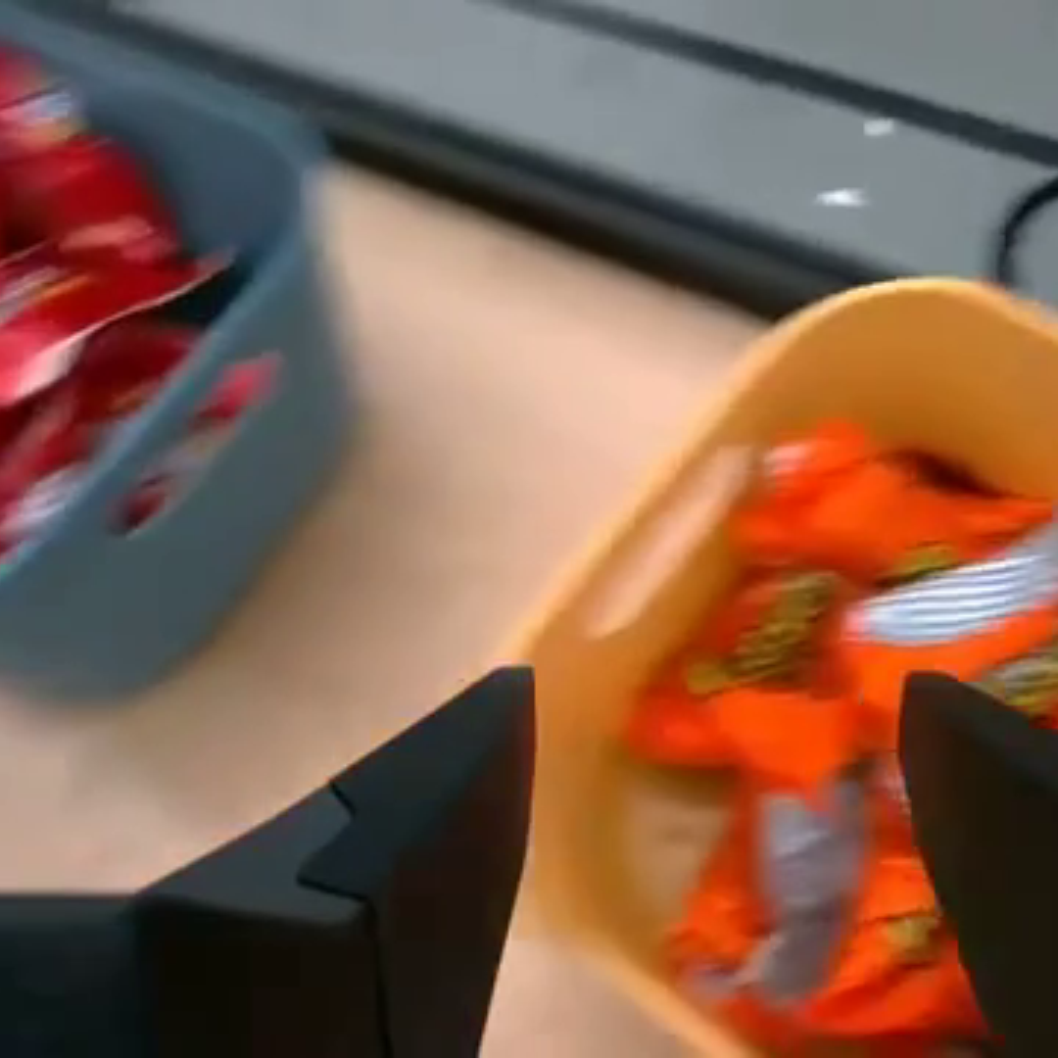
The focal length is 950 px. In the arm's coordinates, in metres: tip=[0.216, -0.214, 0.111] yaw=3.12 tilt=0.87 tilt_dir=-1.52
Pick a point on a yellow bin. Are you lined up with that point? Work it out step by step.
Yellow bin: at (927, 357)
Going straight down, the gripper lands at: (725, 855)
Error right in the picture ≈ 0.045 m
Error up in the picture ≈ 0.089 m
Picture right, in the arm's axes = (cos(yaw), sin(yaw)) = (cos(3.12), sin(3.12)) = (-1.000, 0.022)
Picture up, in the arm's axes = (-sin(yaw), cos(yaw)) = (-0.022, -1.000)
Move = error right · picture right + error up · picture up = 0.045 · (-1.000, 0.022) + 0.089 · (-0.022, -1.000) = (-0.047, -0.088) m
New position = tip + move = (0.216, -0.214) + (-0.047, -0.088) = (0.169, -0.302) m
Length of the move = √((-0.047)² + (-0.088)²) = 0.100 m
Lined up (within 0.02 m)? 0.100 ≥ 0.02, so no
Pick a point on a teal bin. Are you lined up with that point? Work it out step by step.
Teal bin: at (104, 601)
Going straight down, the gripper lands at: (725, 855)
Error right in the picture ≈ -0.126 m
Error up in the picture ≈ 0.046 m
Picture right, in the arm's axes = (cos(yaw), sin(yaw)) = (cos(3.12), sin(3.12)) = (-1.000, 0.022)
Picture up, in the arm's axes = (-sin(yaw), cos(yaw)) = (-0.022, -1.000)
Move = error right · picture right + error up · picture up = -0.126 · (-1.000, 0.022) + 0.046 · (-0.022, -1.000) = (0.125, -0.049) m
New position = tip + move = (0.216, -0.214) + (0.125, -0.049) = (0.341, -0.263) m
Length of the move = √(0.125² + (-0.049)²) = 0.134 m
Lined up (within 0.02 m)? 0.134 ≥ 0.02, so no
